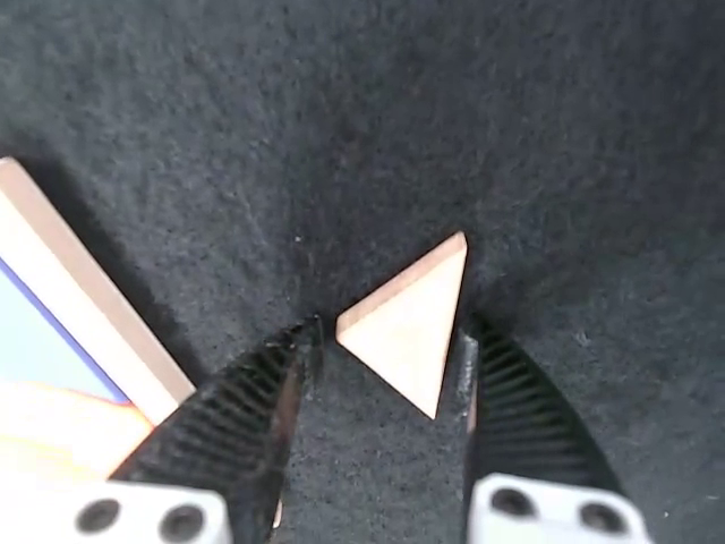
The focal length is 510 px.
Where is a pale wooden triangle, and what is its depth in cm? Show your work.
Pixel: (409, 322)
Edge pixels: (351, 307), (452, 326)
Apparent size = sqrt((452 - 351)^2 + (326 - 307)^2) = 103 px
Actual size ≈ 2.3 cm
Depth = focal length * actual size / apparent size = 510 * 2.3 / 103 = 11.4 cm
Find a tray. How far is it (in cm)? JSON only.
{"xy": [78, 294], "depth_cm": 10.3}
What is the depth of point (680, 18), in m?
0.084
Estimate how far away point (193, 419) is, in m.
0.093
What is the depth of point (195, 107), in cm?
9.1
